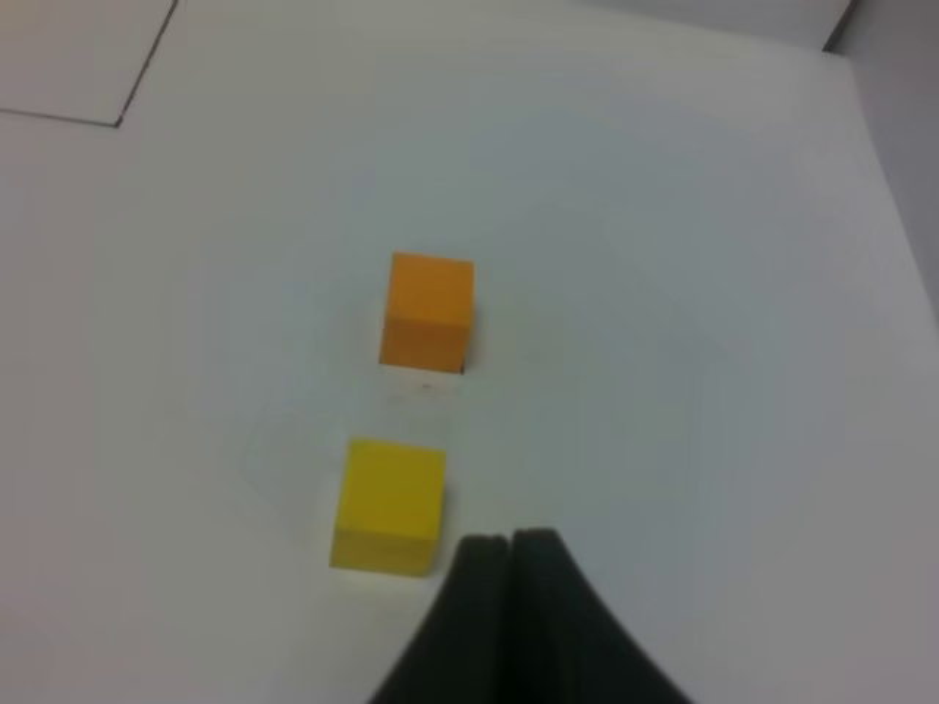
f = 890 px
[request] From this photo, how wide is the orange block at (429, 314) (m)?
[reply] About 0.041 m.
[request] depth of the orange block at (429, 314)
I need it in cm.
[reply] About 41.6 cm.
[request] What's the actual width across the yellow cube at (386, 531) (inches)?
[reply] About 1.6 in.
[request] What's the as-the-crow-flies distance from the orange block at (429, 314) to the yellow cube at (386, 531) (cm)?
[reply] About 11.0 cm.
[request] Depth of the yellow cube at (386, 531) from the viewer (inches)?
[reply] About 13.9 in.
